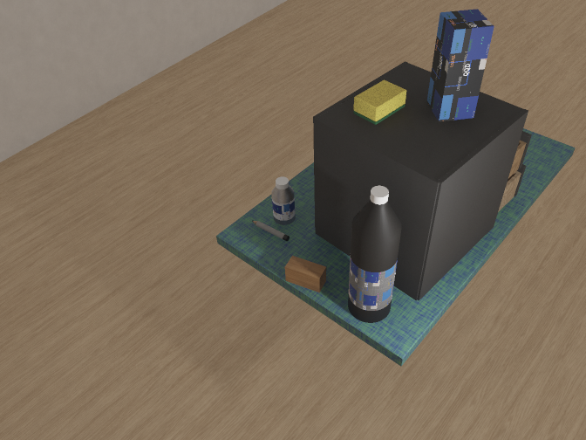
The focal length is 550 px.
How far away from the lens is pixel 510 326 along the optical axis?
2.136m

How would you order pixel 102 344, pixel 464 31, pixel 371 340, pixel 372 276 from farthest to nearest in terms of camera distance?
pixel 102 344 → pixel 371 340 → pixel 372 276 → pixel 464 31

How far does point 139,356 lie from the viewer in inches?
83.18

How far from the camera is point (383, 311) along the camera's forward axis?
42.47 inches

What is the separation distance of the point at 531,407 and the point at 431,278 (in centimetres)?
109.4

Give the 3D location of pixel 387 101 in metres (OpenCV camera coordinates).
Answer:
(0.179, -0.223, 1.028)

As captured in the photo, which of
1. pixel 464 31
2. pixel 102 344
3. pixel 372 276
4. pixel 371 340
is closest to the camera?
pixel 464 31

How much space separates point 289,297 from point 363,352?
1.296ft

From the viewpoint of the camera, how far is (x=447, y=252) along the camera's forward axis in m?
1.115

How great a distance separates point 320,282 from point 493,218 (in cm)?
43.2

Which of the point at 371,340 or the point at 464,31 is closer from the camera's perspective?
the point at 464,31

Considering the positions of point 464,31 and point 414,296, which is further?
point 414,296

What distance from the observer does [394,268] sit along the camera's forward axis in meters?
1.010

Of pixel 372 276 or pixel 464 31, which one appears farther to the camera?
pixel 372 276

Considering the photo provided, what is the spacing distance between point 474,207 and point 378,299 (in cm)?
27.6

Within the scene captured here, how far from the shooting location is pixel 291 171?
2.888 m

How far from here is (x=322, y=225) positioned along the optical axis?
1244 millimetres

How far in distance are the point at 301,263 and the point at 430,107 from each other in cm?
41.1

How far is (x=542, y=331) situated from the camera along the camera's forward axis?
6.939ft

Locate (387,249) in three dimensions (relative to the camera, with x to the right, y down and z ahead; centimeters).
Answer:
(16.5, 5.1, 95.0)

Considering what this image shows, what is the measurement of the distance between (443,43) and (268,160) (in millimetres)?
2041

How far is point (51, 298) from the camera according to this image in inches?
92.08

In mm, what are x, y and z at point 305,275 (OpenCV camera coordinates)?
(27, 115, 1138)
